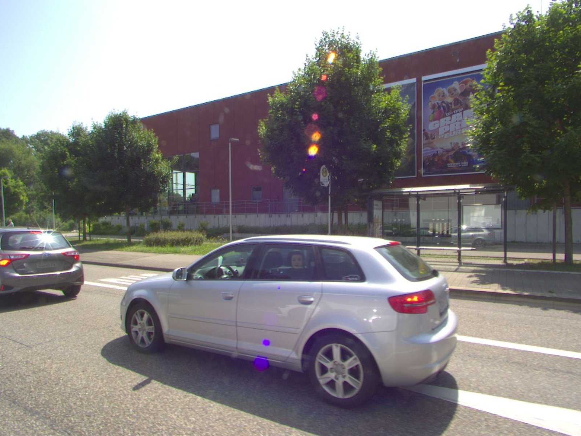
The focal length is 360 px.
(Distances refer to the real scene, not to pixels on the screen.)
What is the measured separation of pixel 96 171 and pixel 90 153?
3.61ft

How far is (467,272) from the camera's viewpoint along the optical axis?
999 cm

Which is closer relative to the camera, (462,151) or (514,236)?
(514,236)

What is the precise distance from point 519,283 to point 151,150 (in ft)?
69.2

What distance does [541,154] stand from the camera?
35.5ft

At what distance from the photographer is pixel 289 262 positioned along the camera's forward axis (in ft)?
14.8

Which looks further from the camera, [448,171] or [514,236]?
[448,171]

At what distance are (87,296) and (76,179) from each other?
19076 millimetres

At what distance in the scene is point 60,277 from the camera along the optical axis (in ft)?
23.7

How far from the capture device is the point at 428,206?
2383cm

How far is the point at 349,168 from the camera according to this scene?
1264 centimetres

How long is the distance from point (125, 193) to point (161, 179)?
7.60 ft

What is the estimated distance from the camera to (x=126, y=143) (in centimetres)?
2192

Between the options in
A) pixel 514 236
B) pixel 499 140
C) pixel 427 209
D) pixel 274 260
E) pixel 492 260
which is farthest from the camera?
pixel 427 209

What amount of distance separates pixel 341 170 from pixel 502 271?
670cm

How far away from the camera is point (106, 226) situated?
35699mm

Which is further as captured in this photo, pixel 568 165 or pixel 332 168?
pixel 332 168

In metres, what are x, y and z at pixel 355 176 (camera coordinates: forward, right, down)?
(14.06, 2.54, -1.55)

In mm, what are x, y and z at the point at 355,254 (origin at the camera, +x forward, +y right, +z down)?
(3241, 586, 318)

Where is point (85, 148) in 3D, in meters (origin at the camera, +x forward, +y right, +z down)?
(22.31, -12.81, -4.19)

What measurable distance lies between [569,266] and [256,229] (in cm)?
2034

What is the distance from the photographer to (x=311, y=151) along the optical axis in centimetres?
1282

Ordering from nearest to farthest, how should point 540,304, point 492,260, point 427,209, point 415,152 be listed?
point 540,304 < point 492,260 < point 427,209 < point 415,152
